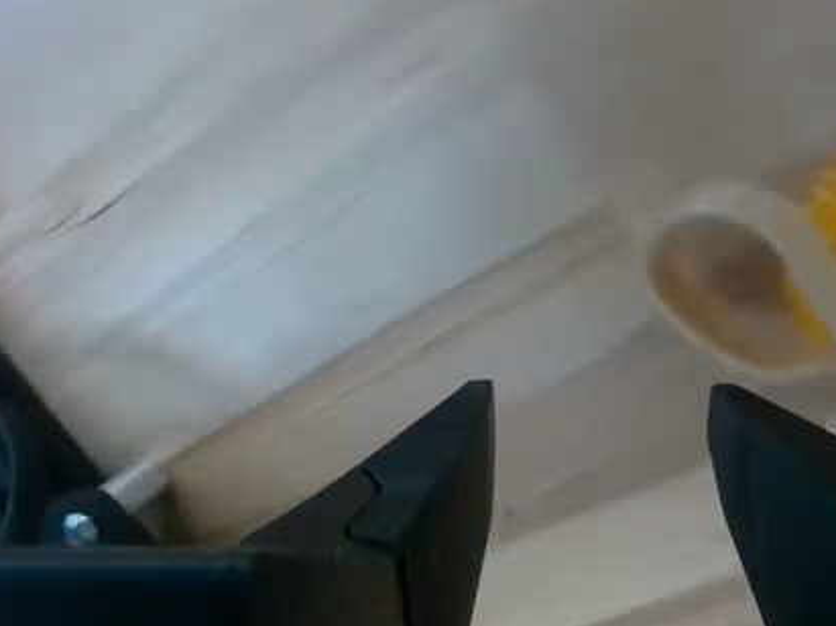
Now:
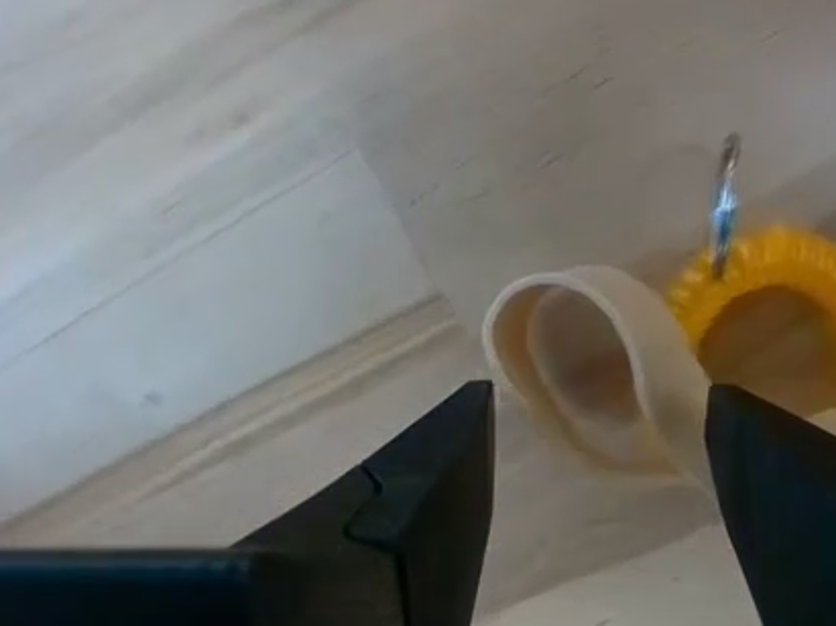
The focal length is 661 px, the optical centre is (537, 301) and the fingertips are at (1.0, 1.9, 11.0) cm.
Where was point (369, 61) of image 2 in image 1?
[534, 5]
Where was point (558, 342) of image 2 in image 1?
[713, 243]
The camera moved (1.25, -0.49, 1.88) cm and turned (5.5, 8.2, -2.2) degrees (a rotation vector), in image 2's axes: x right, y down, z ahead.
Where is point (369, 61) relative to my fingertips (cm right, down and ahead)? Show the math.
Same point in image 1: (534, 5)
Lens distortion: small
With the camera's turn undone = (534, 5) rotated by (-5.5, -8.2, 2.2) degrees = (450, 74)
Disparity in x = 450 - 369 = 81 px
Pixels from centre = 450 - 537 = -87 px
Depth = (focal length * move right - pixels from centre * move ahead) / disparity = (661 * 1.25 - (-87) * 1.88) / 81 = (826.25 - (-163.56)) / 81 = 989.81 / 81 = 12.2 cm
Right of the camera = (x - centre x) * depth / focal length = (369 - 537) * 12.2 / 661 = -3.1 cm
Down from the camera = (y - centre y) * depth / focal length = (61 - 301) * 12.2 / 661 = -4.4 cm
From the fingertips = (right, down, depth) - fingertips = (-3.1, -4.4, 12.2) - (1.0, 1.9, 11.0) = (-4.1, -6.3, 1.2) cm
Between the fingers? no
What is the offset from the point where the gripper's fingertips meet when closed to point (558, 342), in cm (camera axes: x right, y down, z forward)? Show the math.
Same point in image 1: (713, 243)
Lens distortion: small
With the camera's turn undone = (713, 243) rotated by (-5.5, -8.2, 2.2) degrees = (615, 312)
Disparity in x = 615 - 558 = 57 px
Pixels from centre = 615 - 537 = 78 px
Depth = (focal length * move right - pixels from centre * move ahead) / disparity = (661 * 1.25 - 78 * 1.88) / 57 = (826.25 - 146.64) / 57 = 679.61 / 57 = 11.9 cm
Right of the camera = (x - centre x) * depth / focal length = (558 - 537) * 11.9 / 661 = 0.4 cm
Down from the camera = (y - centre y) * depth / focal length = (342 - 301) * 11.9 / 661 = 0.7 cm
From the fingertips = (right, down, depth) - fingertips = (0.4, 0.7, 11.9) - (1.0, 1.9, 11.0) = (-0.6, -1.2, 0.9) cm
Between the fingers? maybe
